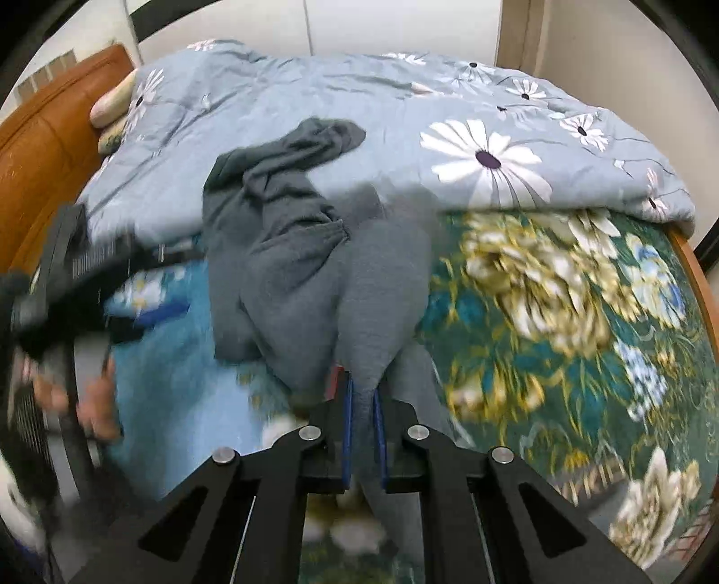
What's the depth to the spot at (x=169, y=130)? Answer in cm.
56.9 cm
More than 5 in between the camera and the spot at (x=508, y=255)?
yes
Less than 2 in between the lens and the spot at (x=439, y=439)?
no
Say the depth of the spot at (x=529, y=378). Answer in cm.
23.9 cm
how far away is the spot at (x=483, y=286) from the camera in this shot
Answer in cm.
29.7 cm
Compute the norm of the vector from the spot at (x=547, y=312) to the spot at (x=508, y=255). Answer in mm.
89 mm
